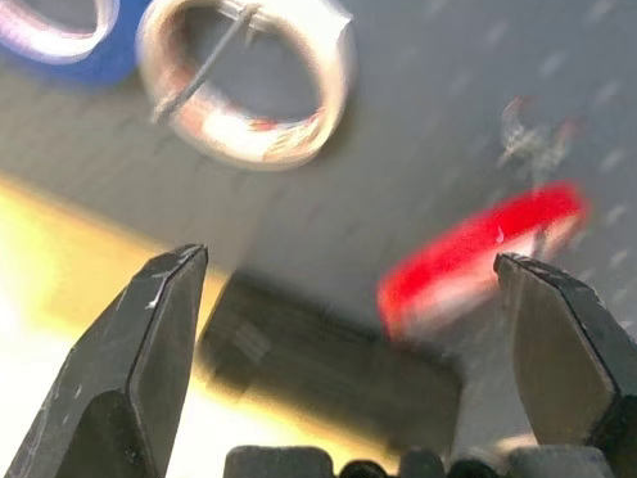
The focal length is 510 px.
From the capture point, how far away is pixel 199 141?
29.1 centimetres

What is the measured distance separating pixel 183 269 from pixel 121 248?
0.33 meters

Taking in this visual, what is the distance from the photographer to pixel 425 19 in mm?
198

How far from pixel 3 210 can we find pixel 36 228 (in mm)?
30

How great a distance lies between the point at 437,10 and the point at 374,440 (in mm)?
310

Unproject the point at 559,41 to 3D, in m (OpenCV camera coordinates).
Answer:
(0.091, -0.075, 0.192)

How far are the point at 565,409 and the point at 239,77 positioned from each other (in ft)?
0.65

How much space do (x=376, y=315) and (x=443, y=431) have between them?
0.339ft

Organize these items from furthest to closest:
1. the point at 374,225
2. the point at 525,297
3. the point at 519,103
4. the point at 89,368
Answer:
the point at 374,225, the point at 519,103, the point at 525,297, the point at 89,368

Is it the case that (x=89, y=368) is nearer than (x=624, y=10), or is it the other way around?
(x=89, y=368)

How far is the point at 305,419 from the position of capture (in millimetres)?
400

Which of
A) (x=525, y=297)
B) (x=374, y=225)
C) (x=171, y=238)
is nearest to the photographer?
(x=525, y=297)

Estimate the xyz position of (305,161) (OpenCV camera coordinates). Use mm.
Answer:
(-8, -43, 280)

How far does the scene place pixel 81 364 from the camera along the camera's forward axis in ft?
0.27

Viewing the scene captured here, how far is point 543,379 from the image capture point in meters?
0.10

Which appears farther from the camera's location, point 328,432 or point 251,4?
point 328,432

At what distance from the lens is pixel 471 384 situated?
1.488ft

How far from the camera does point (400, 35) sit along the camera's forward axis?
206mm

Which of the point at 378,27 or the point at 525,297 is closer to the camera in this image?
the point at 525,297

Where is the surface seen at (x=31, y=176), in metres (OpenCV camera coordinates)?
(-0.216, -0.047, 0.377)

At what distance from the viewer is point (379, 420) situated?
38.6 centimetres

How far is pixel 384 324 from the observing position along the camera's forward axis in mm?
408

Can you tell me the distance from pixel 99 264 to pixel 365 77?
280 mm
